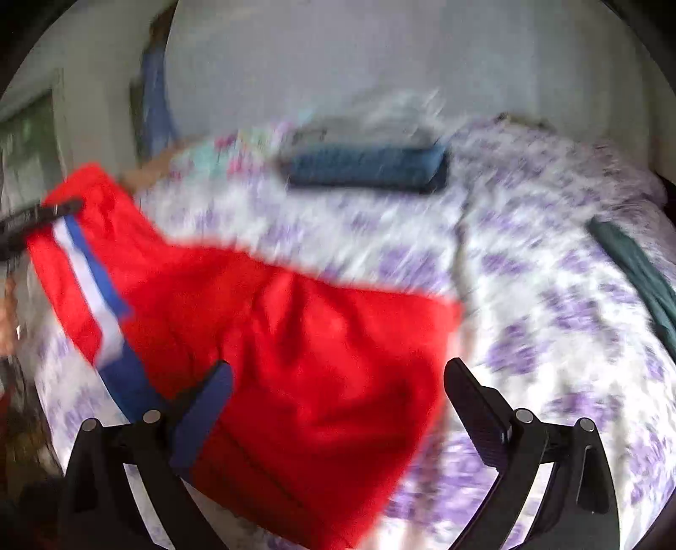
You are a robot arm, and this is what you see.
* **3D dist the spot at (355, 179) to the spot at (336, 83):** 55cm
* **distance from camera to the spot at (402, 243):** 24cm
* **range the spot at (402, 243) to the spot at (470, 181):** 27cm
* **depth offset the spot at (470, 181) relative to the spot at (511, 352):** 26cm
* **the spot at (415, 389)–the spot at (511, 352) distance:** 7cm
